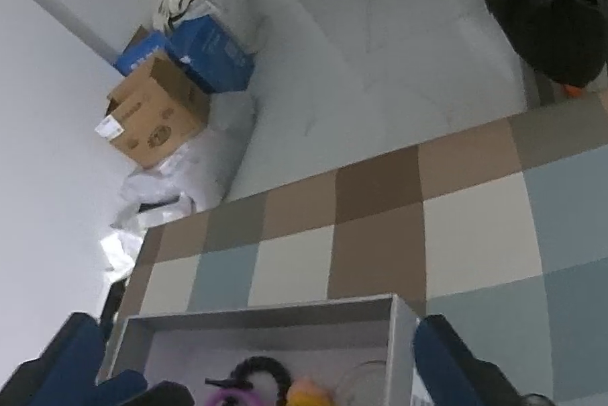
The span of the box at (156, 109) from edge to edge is 11.5 inches.
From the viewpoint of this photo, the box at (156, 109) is 43.3 inches away.
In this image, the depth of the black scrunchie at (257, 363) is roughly 9.3 inches.
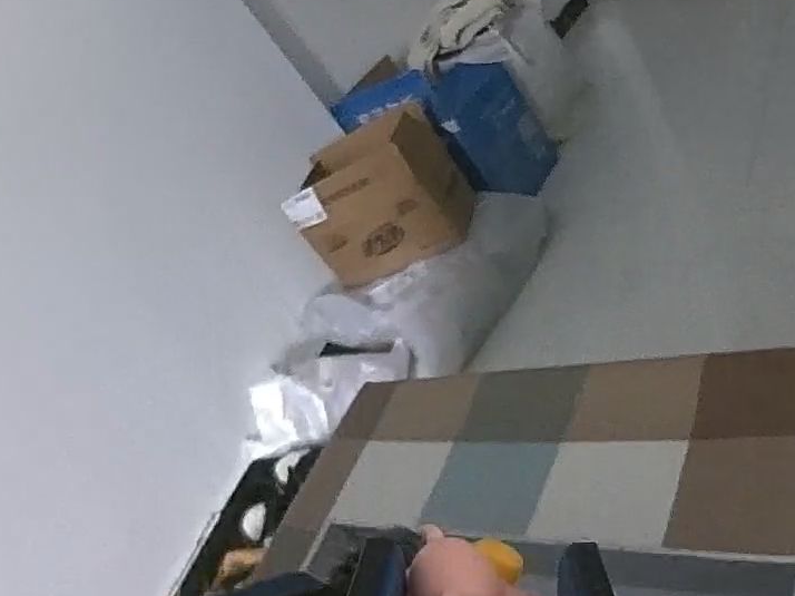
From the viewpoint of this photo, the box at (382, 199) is 44.0 inches away.
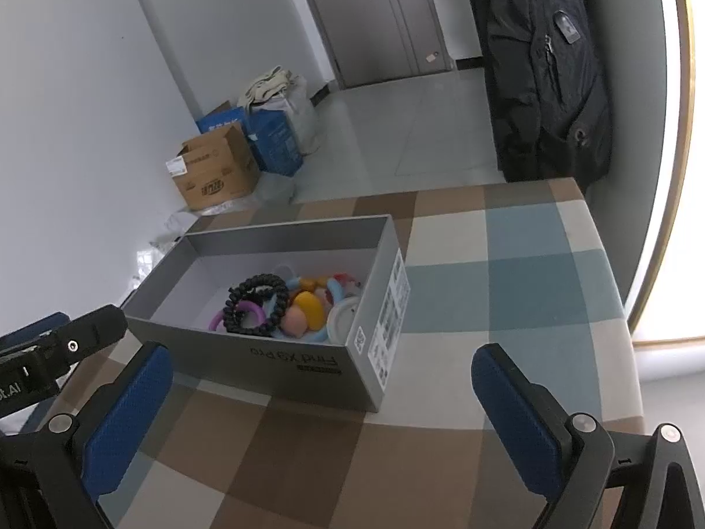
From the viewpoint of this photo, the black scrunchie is 9.8 inches away.
